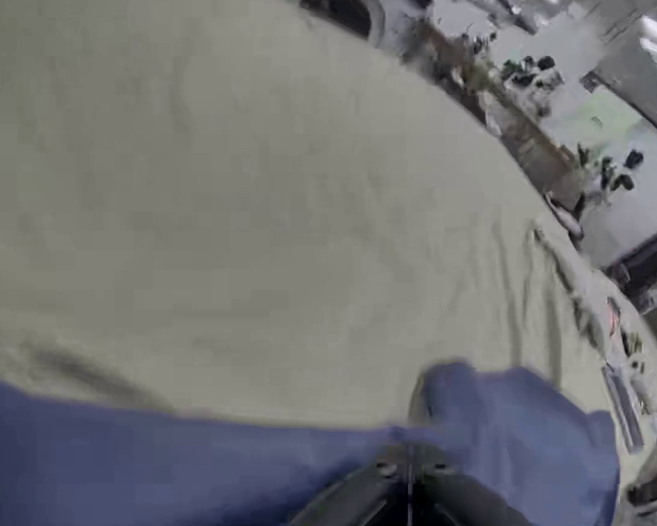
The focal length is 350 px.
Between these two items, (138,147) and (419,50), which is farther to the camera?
(419,50)

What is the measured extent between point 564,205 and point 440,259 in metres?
4.329

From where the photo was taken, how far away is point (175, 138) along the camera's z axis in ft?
0.699

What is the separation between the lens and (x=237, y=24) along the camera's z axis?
0.399 meters

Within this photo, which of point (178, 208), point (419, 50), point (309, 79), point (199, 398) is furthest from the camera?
point (419, 50)

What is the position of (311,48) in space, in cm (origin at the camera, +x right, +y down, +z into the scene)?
(-4.2, -33.7, 49.0)

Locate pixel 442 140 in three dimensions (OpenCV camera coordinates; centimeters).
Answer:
(19.0, -21.7, 55.9)

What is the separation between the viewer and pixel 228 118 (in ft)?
0.842

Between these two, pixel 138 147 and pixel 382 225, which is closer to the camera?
pixel 138 147

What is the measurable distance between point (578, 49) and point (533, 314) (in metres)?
7.446

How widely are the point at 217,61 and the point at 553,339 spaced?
0.478 metres

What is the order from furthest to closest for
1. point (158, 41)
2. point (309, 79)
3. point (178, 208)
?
point (309, 79), point (158, 41), point (178, 208)

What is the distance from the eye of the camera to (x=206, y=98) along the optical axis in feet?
0.847

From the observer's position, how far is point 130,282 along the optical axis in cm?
14.5

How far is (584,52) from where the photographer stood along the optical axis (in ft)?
15.209

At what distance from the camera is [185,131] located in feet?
0.727

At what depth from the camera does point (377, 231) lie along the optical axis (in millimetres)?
273

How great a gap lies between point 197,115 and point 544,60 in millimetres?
4836

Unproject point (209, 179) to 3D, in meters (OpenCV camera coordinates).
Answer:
(-0.075, -0.052, 0.209)

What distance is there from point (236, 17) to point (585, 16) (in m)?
7.441

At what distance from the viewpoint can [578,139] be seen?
3.980 m

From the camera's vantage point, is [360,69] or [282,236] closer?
[282,236]

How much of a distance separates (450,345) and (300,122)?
238 millimetres
